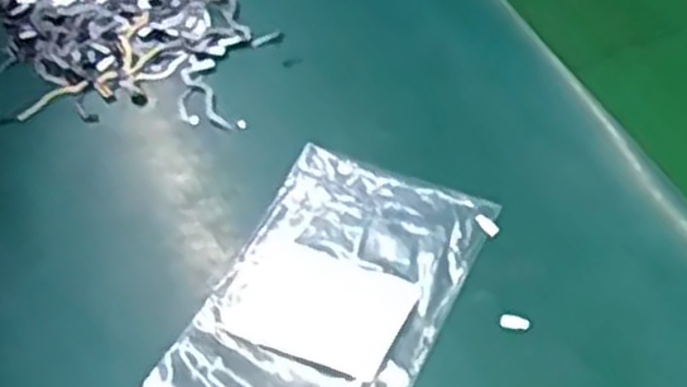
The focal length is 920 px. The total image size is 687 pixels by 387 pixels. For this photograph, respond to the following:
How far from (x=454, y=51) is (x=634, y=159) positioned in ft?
0.36

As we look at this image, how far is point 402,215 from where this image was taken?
0.42 m

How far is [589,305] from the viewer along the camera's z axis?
0.37 metres

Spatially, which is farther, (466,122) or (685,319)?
(466,122)

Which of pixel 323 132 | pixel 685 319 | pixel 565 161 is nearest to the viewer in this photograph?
pixel 685 319

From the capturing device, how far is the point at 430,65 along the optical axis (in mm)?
463

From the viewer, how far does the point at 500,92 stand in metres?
0.44

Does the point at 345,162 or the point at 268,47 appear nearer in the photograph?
the point at 345,162

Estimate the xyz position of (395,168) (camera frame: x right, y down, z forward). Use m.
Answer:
(0.025, -0.012, 0.437)

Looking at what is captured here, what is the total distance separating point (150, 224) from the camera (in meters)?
0.44

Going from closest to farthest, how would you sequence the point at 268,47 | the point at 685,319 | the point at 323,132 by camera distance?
the point at 685,319
the point at 323,132
the point at 268,47

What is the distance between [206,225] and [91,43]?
0.14 metres

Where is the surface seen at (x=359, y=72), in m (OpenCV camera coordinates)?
(0.009, -0.061, 0.475)

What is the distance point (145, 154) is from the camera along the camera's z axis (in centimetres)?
46.8

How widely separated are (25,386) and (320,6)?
0.25 meters

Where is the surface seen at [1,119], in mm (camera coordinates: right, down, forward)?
(-175, -38, 501)

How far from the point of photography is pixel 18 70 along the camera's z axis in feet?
1.70

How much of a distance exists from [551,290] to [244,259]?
0.14 metres

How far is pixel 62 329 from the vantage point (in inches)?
16.11

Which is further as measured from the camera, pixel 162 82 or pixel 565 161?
pixel 162 82

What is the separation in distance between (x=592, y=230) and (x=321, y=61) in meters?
0.18

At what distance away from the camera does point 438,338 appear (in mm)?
375

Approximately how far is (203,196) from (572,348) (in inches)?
7.41
